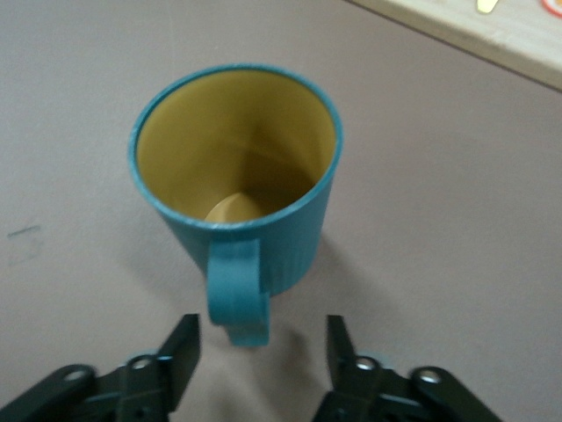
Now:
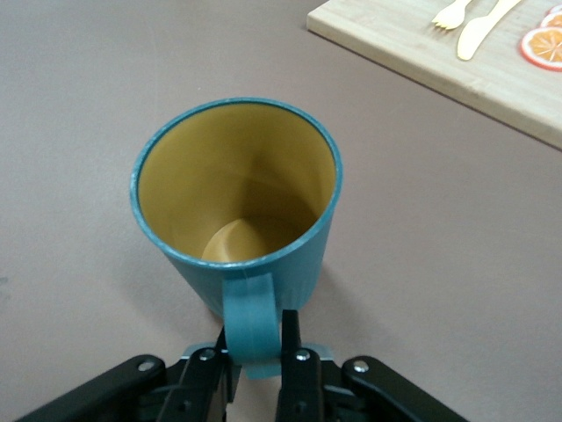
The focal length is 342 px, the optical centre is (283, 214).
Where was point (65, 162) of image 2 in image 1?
[88, 118]
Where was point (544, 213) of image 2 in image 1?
out of view
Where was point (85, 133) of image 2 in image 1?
[106, 91]
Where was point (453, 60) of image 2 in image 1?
[473, 13]
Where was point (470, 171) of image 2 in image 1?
[490, 122]
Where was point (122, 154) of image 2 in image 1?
hidden
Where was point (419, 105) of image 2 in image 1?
[437, 61]
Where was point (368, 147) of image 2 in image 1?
[387, 100]
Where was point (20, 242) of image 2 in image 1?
[50, 192]
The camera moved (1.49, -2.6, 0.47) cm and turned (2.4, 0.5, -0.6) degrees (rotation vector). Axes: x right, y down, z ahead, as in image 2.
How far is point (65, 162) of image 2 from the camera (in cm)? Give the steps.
Same point in image 1: (88, 118)
Lens distortion: small
Corrected for the turn = (88, 118) rotated by (-2.4, -0.5, 0.6) degrees = (87, 131)
Disparity in y = 131 - 162 = -31 px
Pixels from centre = 131 - 214 = -83 px
Depth = (focal length · move down - pixels from centre · move ahead) / disparity = (342 · (-2.6) - (-83) · 0.47) / (-31) = (-889.2 - (-39.01)) / (-31) = -850.19 / (-31) = 27.4 cm
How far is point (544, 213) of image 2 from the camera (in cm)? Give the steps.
Same point in image 1: out of view, so can't triangulate
Depth by eye ≈ 24.5 cm
